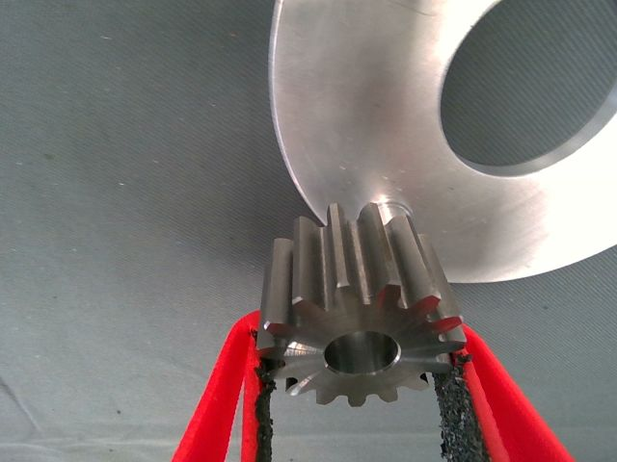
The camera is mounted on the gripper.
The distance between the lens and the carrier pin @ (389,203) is 11 centimeters.
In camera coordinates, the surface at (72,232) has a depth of 12 centimeters.
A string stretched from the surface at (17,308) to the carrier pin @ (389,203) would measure 15 centimeters.
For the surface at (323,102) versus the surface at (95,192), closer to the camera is the surface at (323,102).
